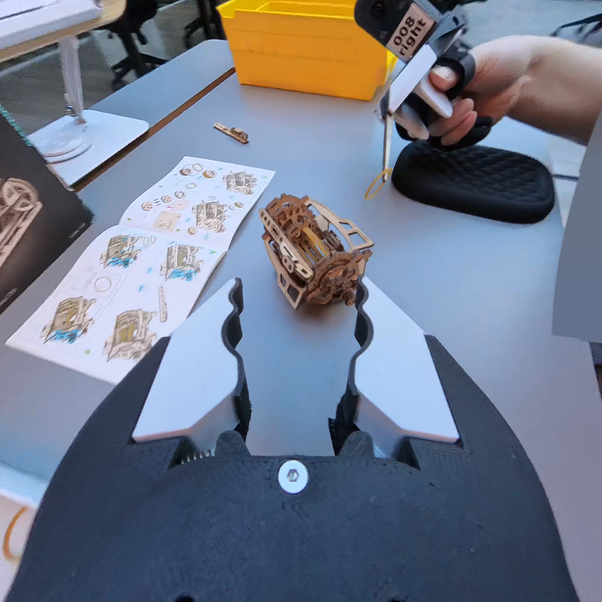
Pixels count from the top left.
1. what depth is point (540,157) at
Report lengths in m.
0.356 m
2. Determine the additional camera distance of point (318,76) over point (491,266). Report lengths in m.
0.188 m
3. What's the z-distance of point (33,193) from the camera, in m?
0.239 m
